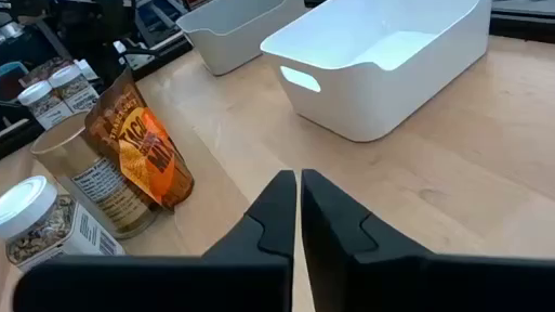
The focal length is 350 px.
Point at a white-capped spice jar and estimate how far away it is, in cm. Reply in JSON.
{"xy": [69, 82], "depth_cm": 49.7}
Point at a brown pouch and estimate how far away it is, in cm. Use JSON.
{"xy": [127, 132], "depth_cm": 30.0}
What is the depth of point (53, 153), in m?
0.267
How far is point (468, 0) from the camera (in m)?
0.345
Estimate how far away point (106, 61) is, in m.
0.650
